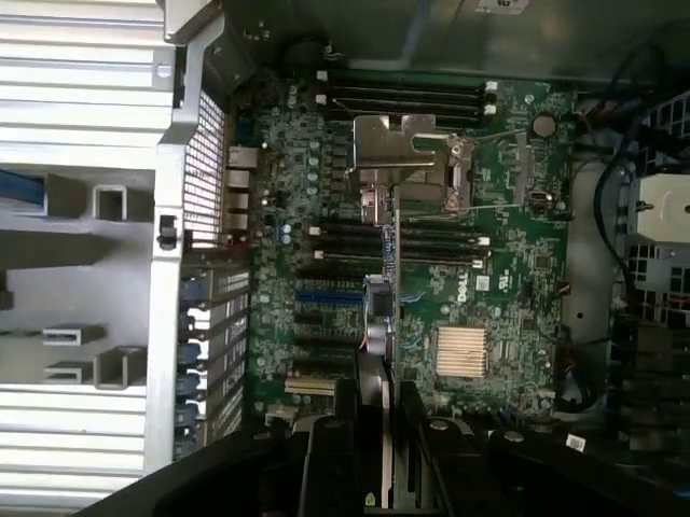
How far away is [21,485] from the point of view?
0.416m

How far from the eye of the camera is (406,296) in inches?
15.12

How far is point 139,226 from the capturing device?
40.3cm

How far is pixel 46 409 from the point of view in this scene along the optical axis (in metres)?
0.413

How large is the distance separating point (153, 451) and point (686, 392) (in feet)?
1.202

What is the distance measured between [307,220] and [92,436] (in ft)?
0.991

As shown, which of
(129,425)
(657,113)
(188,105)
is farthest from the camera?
(129,425)

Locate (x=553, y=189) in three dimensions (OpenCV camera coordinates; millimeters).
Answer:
(188, -67, 378)

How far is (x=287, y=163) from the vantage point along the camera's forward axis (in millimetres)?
383

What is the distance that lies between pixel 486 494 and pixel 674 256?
35.1 cm

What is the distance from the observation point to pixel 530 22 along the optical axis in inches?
11.35

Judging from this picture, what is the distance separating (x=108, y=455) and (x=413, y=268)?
0.349 meters

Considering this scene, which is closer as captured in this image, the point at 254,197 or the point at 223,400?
the point at 223,400

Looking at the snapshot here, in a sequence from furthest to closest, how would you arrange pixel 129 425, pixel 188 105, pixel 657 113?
pixel 129 425 > pixel 657 113 > pixel 188 105

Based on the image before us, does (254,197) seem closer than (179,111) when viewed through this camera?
No

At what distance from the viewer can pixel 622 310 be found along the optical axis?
38.6 cm

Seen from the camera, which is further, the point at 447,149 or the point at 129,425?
the point at 129,425

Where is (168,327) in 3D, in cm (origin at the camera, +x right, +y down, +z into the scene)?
(-9.8, 3.6, 23.7)

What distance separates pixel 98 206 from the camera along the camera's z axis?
14.27 inches

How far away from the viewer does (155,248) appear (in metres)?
0.236

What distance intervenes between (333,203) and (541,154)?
0.191 meters

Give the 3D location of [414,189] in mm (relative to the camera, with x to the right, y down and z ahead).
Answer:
(63, -66, 379)

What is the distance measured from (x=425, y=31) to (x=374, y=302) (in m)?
0.253
